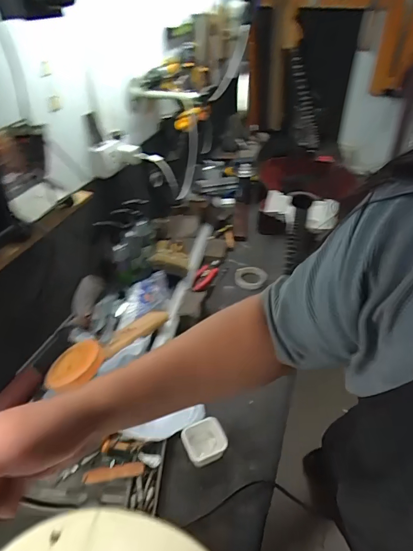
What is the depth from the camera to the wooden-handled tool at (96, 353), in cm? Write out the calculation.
Edge pixels: (47, 390), (153, 311)
Real size across the view ~ 30.4 cm
Size in pixels = sqrt((153 - 47)**2 + (390 - 311)**2) = 132 px
Focal length ~ 370 px
Depth = focal length * real size / size in pixels = 370 * 30.4 / 132 = 85.2 cm
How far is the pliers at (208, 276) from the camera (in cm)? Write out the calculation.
Edge pixels: (216, 260), (194, 291)
Real size across the view ~ 11.8 cm
Size in pixels = sqrt((216 - 194)**2 + (291 - 260)**2) = 38 px
Depth = focal length * real size / size in pixels = 370 * 11.8 / 38 = 114.9 cm
